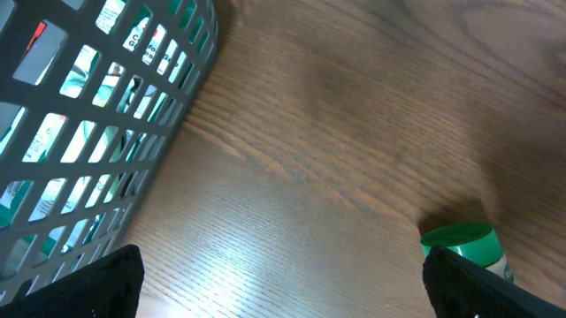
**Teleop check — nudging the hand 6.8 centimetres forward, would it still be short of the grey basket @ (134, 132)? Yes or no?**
yes

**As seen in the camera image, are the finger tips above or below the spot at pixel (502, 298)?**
above

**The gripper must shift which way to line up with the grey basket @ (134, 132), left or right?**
left

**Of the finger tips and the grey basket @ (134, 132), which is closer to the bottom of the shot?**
the finger tips

